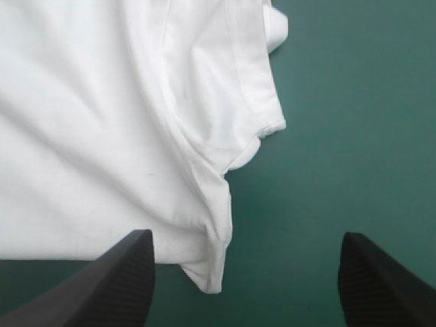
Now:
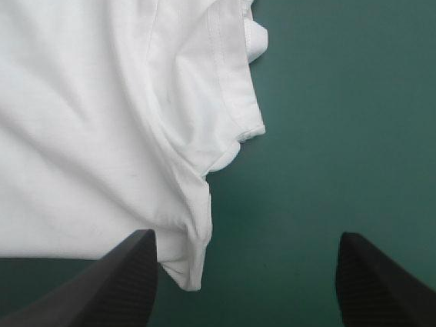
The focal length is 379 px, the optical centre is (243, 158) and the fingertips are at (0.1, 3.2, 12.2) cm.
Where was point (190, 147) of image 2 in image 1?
[208, 144]
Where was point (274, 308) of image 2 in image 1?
[297, 311]
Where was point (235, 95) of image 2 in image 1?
[254, 89]
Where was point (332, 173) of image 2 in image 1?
[354, 170]
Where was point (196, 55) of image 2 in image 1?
[213, 46]
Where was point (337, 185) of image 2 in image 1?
[359, 182]
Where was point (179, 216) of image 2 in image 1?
[198, 217]
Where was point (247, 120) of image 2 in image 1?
[267, 114]
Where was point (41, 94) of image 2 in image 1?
[55, 91]
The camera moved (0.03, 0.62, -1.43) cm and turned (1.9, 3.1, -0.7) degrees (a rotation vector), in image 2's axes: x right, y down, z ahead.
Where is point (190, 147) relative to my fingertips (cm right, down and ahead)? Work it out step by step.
Same point in image 1: (208, 144)
Lens distortion: small
With the camera's turn undone = (208, 144) rotated by (-1.9, -3.1, 0.7) degrees = (187, 156)
Parallax in y = 156 - 147 = 9 px, too small to triangulate
Depth by eye ~ 25.8 cm
Right of the camera = (x - centre x) * depth / focal length = (190 - 243) * 25.8 / 379 = -3.6 cm
Down from the camera = (y - centre y) * depth / focal length = (147 - 158) * 25.8 / 379 = -0.7 cm
From the fingertips = (right, down, depth) - fingertips = (-3.6, -0.7, 25.8) - (0.1, 3.2, 12.2) = (-3.7, -3.9, 13.6) cm
Between the fingers? no
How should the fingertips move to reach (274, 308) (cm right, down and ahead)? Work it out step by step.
Same point in image 1: (297, 311)
Lens distortion: small
With the camera's turn undone = (297, 311) rotated by (-1.9, -3.1, 0.7) degrees = (275, 325)
Parallax in y = 325 - 308 = 17 px
Pixels from centre = 325 - 158 = 167 px
Depth = (focal length * move down - pixels from centre * move ahead) / parallax = (379 * 0.62 - 167 * (-1.43)) / 17 = (234.98 - (-238.81)) / 17 = 473.79 / 17 = 27.9 cm
Right of the camera = (x - centre x) * depth / focal length = (274 - 243) * 27.9 / 379 = 2.3 cm
Down from the camera = (y - centre y) * depth / focal length = (308 - 158) * 27.9 / 379 = 11.0 cm
From the fingertips = (right, down, depth) - fingertips = (2.3, 11.0, 27.9) - (0.1, 3.2, 12.2) = (2.2, 7.8, 15.7) cm
Between the fingers? no
